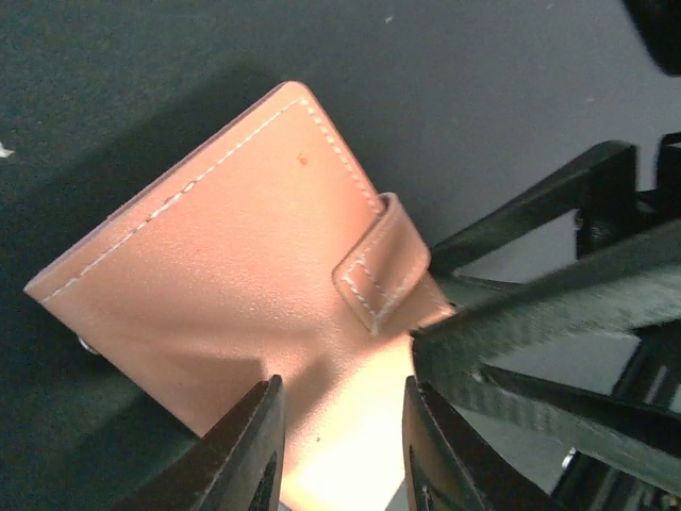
Query: What is the true 3D distance from the point at (633, 352) to the card holder at (245, 319)?
Result: 0.296 metres
Query: How far does the card holder at (245, 319) lie from the point of view of this shot?
Result: 0.094 metres
Query: Depth estimate for the point at (375, 306), please.
Result: 0.113 metres
Query: Where along the depth axis is the point at (457, 162), counting from the camera?
Result: 0.165 metres
Query: whats closer to the camera the point at (75, 348) or the point at (633, 352)
Result: The point at (75, 348)
Query: Quick one: depth of the point at (245, 336)?
Result: 0.094 metres
